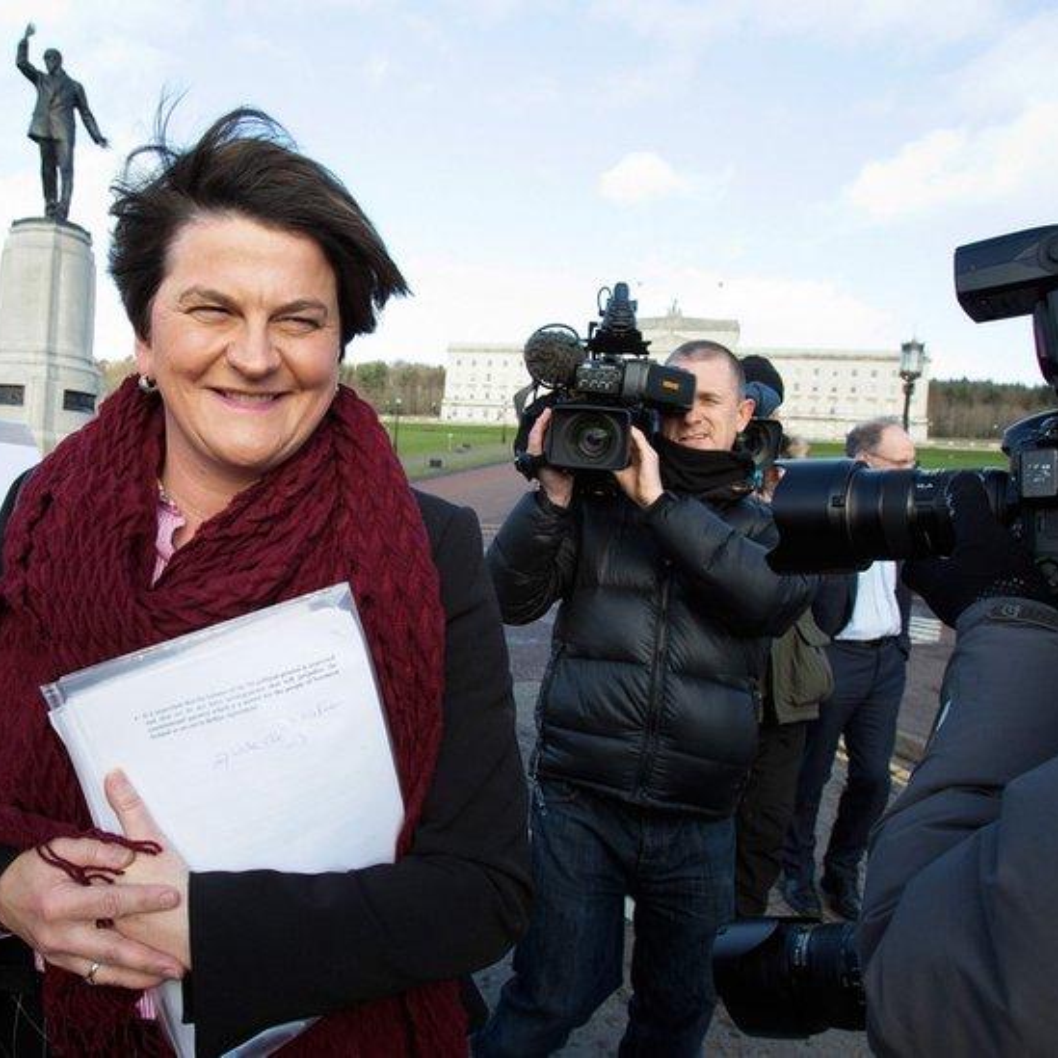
(1) Determine whether the maroon knit scarf is narrower than 70 centimeters.
Solution: Yes
(2) Determine whether the telephoto lens at (866, 513) is narrower than 4 centimeters.
Solution: No
(3) Estimate the actual length of the telephoto lens at (866, 513).
Solution: 21.2 centimeters
(4) What's the 3D distance the telephoto lens at (866, 513) to the maroon knit scarf at (116, 611)?
Solution: 65.9 centimeters
